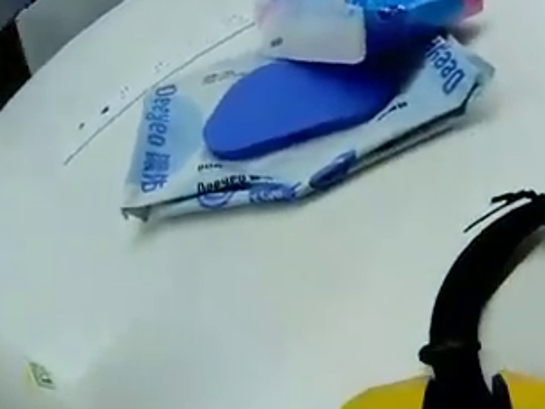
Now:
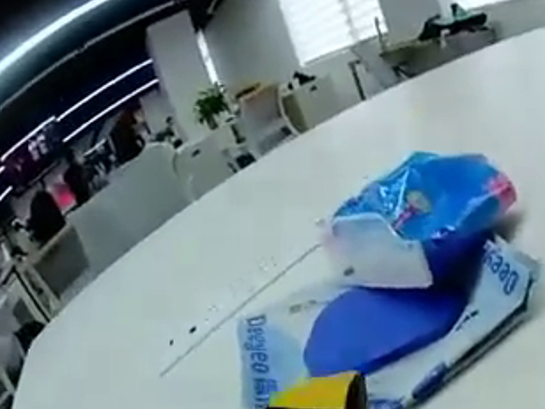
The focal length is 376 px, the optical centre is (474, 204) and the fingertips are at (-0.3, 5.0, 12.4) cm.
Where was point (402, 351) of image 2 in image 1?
[311, 132]
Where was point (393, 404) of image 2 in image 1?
[286, 191]
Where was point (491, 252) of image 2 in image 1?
[439, 47]
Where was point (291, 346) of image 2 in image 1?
[194, 117]
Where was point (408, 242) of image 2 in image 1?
[350, 7]
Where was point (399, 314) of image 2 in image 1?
[318, 92]
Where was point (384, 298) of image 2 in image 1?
[307, 73]
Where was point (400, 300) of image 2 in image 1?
[324, 77]
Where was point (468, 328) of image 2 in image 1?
[391, 119]
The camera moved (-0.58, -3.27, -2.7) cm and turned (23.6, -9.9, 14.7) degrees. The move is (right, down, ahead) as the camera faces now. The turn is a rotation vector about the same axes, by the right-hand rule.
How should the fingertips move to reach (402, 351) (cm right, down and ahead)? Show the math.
In image 1: (311, 132)
Lens distortion: too large to triangulate
Estimated depth ≈ 21.9 cm
Right of the camera ≈ -4.5 cm
Down from the camera ≈ 9.1 cm
From the fingertips = (right, down, depth) - fingertips = (-4.5, 9.1, 21.9) - (-0.3, 5.0, 12.4) = (-4.2, 4.1, 9.5) cm
Would closing now pinch that exact spot? no
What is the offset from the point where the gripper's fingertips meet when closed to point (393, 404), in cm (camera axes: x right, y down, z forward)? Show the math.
In image 1: (286, 191)
Lens distortion: too large to triangulate
Estimated depth ≈ 18.6 cm
Right of the camera ≈ -4.5 cm
Down from the camera ≈ 11.2 cm
From the fingertips = (right, down, depth) - fingertips = (-4.5, 11.2, 18.6) - (-0.3, 5.0, 12.4) = (-4.2, 6.2, 6.2) cm
Would closing now pinch that exact spot? no
